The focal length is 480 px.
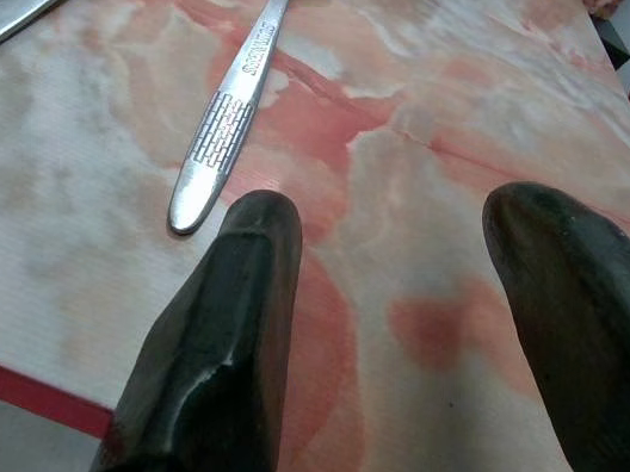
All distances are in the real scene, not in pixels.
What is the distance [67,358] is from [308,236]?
0.059 metres

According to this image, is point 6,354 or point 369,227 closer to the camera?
point 6,354

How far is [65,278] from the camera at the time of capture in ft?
0.302

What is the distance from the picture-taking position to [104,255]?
0.320ft

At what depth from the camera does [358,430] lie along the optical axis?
9.7cm

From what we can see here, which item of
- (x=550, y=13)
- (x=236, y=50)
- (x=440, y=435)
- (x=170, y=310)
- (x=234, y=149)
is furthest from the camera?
(x=550, y=13)

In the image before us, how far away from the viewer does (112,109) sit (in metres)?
0.120

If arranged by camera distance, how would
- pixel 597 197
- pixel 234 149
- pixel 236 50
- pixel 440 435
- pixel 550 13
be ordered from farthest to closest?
pixel 550 13 → pixel 597 197 → pixel 236 50 → pixel 234 149 → pixel 440 435

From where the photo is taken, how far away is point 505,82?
0.751ft

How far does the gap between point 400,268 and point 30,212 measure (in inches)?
3.39

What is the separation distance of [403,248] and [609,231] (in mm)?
65

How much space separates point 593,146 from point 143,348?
0.236 metres

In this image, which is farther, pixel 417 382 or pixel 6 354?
pixel 417 382

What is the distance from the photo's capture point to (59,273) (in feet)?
0.302

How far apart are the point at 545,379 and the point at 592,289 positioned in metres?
0.024

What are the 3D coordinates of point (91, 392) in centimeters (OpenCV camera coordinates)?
(-3.8, 2.6, 8.3)

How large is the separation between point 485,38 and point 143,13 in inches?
7.36

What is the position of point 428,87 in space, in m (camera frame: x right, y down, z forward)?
(0.046, -0.061, 0.192)

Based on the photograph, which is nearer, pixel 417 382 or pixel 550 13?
pixel 417 382

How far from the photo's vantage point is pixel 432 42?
0.726 feet

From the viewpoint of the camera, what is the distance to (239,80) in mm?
140

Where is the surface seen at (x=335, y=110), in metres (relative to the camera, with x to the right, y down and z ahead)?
(0.007, -0.042, 0.156)

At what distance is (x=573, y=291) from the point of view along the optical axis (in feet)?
0.220
